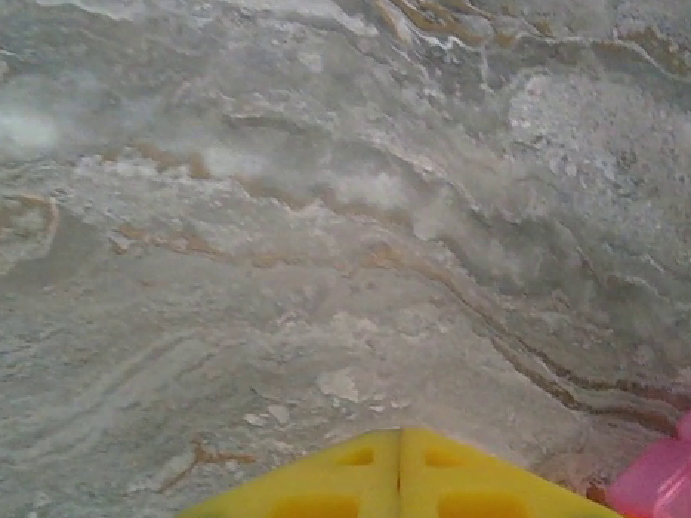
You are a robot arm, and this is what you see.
camera distance: the spot at pixel <454, 502> less than the spot at pixel <647, 24>? Reply YES or NO. YES
What distance is the spot at pixel <570, 8> from the camera at (centimetres)? Tell me briefly. Maybe 18 centimeters.
ok so the spot at pixel <622, 166> and the spot at pixel <178, 449>, which one is further away from the camera in this shot
Tell me briefly. The spot at pixel <622, 166>, I'd say.
The spot at pixel <338, 150> is how far from the camera (centimetres)? Answer in a sentence. I'd say 16 centimeters.
Tell me the distance from the viewpoint to the spot at pixel <654, 394>. I need it in centimetres. Answer in a sentence. Its depth is about 16 centimeters.
